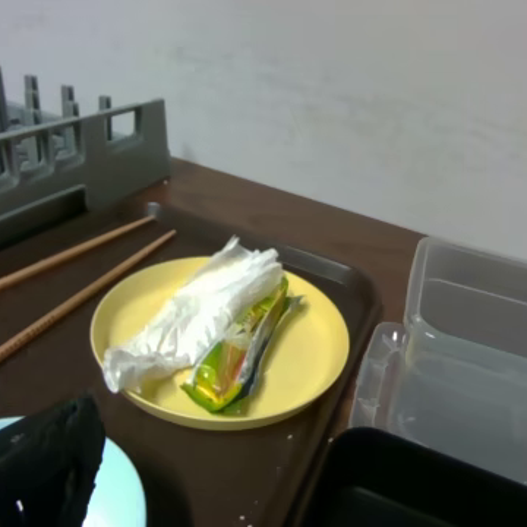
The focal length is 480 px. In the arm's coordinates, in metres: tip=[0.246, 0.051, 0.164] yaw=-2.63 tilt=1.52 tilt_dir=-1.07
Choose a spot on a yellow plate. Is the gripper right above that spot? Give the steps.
Yellow plate: pixel (308, 353)
Where the gripper would land: below the picture
Offset right in the picture ~ 0.004 m
Offset up in the picture ~ 0.219 m
Picture right, in the arm's axes = (cos(yaw), sin(yaw)) = (cos(-2.63), sin(-2.63)) = (-0.872, -0.490)
Picture up, in the arm's axes = (-sin(yaw), cos(yaw)) = (0.490, -0.872)
Move = offset right * picture right + offset up * picture up = 0.004 * (-0.872, -0.490) + 0.219 * (0.490, -0.872) = (0.104, -0.193) m
New position = tip + move = (0.246, 0.051) + (0.104, -0.193) = (0.350, -0.142) m
Distance to move = sqrt(0.104**2 + (-0.193)**2) = 0.219 m
Lined up (within 0.02 m)? 0.219 >= 0.02, so no
